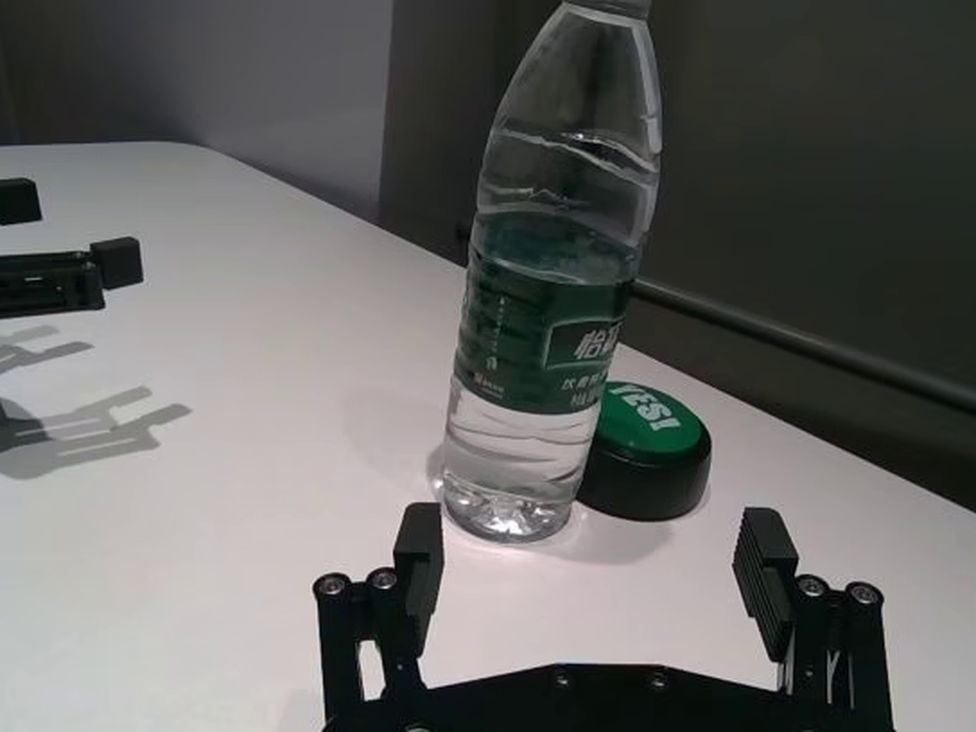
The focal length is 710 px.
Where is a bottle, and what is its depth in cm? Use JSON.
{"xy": [569, 178], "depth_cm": 22.8}
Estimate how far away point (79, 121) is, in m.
0.782
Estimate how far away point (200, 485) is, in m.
0.303
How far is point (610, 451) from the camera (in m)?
0.334
